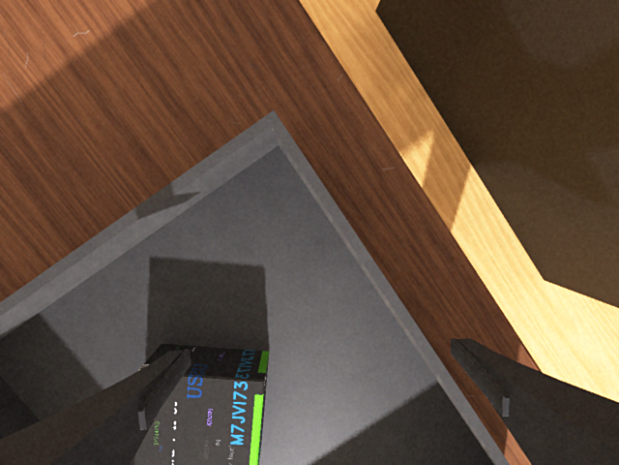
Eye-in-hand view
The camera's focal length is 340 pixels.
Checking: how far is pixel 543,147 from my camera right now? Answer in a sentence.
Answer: Seen from the camera, pixel 543,147 lies at a depth of 62.8 centimeters.
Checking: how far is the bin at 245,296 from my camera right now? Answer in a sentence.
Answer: Seen from the camera, the bin at 245,296 lies at a depth of 19.1 centimeters.
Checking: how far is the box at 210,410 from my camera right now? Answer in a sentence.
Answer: Seen from the camera, the box at 210,410 lies at a depth of 16.6 centimeters.
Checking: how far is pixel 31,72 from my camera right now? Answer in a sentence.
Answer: Seen from the camera, pixel 31,72 lies at a depth of 17.4 centimeters.
